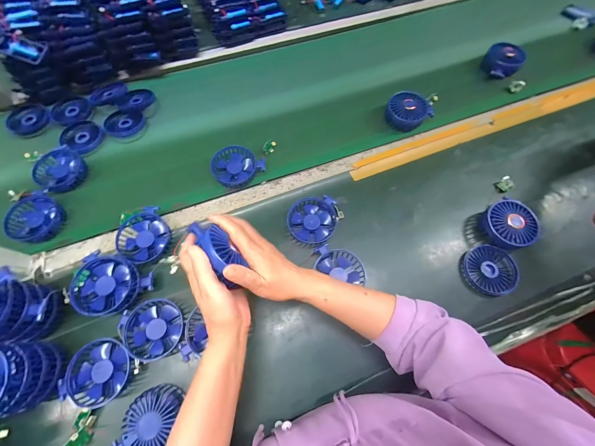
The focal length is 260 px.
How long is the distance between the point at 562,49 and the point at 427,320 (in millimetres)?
905

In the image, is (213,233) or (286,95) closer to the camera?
(213,233)

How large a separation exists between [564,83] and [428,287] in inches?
24.98

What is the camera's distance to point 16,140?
57.6cm

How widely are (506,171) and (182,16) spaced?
0.89m

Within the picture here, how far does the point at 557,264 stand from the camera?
1.637ft

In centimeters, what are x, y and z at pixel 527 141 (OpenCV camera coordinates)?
(53.8, -19.2, 61.2)

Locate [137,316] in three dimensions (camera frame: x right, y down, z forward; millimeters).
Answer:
(-260, 152, 425)

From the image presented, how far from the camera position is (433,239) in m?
0.52

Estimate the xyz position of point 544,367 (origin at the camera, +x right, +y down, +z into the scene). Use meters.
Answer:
(0.646, 0.379, 0.685)

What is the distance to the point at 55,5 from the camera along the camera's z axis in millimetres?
604

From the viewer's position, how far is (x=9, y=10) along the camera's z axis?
0.59 m

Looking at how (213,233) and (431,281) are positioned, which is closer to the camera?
(213,233)

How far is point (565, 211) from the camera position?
52.2 cm

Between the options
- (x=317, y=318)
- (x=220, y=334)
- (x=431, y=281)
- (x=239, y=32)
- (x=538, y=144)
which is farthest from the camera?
(x=239, y=32)

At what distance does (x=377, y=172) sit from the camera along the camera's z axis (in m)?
0.55

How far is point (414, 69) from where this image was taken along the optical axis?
647 millimetres

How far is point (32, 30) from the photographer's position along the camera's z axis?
0.56 metres

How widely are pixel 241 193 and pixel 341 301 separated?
298 millimetres

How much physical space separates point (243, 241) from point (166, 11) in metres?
0.66

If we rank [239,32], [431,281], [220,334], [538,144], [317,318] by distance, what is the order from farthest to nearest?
1. [239,32]
2. [538,144]
3. [431,281]
4. [317,318]
5. [220,334]

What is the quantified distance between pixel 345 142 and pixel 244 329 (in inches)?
18.85

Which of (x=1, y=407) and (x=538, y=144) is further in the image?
(x=538, y=144)
